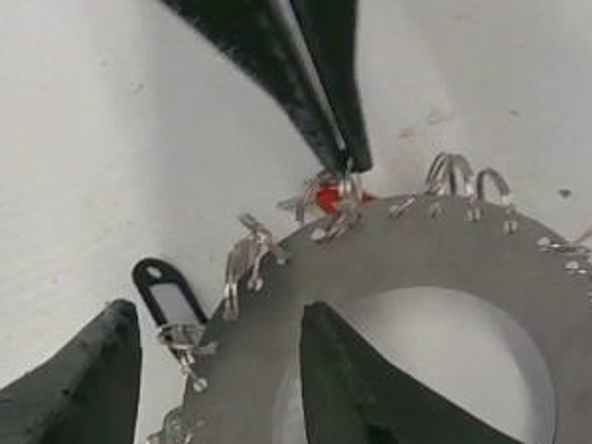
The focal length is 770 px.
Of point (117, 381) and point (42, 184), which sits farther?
point (42, 184)

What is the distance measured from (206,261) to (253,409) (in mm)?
73

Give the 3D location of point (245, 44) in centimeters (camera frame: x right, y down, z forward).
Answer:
(-1.1, -3.8, 16.4)

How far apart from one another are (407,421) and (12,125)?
9.95 inches

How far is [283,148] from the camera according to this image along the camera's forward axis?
0.292 meters

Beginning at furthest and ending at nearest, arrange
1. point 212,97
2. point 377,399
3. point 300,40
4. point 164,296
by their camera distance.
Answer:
point 212,97 > point 164,296 > point 300,40 > point 377,399

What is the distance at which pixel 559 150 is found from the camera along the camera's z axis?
0.289 m

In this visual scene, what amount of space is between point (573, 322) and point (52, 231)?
0.184 meters

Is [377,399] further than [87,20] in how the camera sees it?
No

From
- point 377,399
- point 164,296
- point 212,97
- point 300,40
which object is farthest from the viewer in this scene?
point 212,97

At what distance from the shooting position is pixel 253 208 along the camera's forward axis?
0.287 metres

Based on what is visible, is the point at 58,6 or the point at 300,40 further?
the point at 58,6

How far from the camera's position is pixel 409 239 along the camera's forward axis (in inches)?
8.84

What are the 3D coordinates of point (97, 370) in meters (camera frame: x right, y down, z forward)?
(-0.027, 0.020, 0.103)

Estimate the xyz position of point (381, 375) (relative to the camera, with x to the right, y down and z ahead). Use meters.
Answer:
(0.011, 0.021, 0.105)

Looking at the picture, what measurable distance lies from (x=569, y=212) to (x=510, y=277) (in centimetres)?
6.6

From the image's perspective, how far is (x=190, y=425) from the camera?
0.736 ft

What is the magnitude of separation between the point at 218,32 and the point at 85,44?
166 mm

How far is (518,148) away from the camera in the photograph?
290mm

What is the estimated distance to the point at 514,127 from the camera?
292 mm

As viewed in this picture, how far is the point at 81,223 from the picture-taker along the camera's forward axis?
0.287 metres

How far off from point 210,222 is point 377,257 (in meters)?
0.083

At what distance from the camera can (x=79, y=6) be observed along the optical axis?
0.312m
